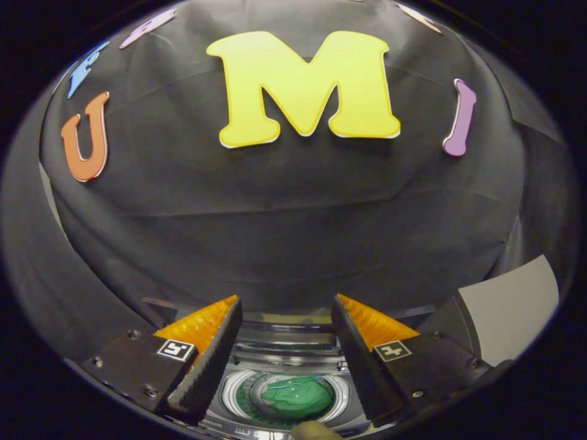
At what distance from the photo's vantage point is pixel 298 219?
0.453m

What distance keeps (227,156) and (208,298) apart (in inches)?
24.14

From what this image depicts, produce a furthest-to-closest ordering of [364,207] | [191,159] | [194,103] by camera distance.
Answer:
1. [364,207]
2. [191,159]
3. [194,103]

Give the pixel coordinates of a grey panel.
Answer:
(509, 305)

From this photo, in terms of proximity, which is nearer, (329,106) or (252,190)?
(329,106)

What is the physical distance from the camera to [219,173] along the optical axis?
0.377 meters

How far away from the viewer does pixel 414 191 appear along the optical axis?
42.6 centimetres

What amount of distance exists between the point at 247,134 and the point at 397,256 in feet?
1.878

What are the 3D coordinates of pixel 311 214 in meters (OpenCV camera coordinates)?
(0.041, -0.014, 0.448)

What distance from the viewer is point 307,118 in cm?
31.7

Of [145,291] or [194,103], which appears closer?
[194,103]

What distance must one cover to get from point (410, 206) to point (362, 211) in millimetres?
143

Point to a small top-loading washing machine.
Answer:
[285,357]

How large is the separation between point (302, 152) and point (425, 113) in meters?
0.316

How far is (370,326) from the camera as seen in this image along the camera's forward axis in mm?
98

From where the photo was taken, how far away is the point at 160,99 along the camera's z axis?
0.262 meters

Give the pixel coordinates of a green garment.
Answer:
(298, 394)

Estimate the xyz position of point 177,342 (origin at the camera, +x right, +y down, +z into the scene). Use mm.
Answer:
(-57, 70, 65)

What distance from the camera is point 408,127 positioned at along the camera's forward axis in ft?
1.074

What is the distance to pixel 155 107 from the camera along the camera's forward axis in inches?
10.70
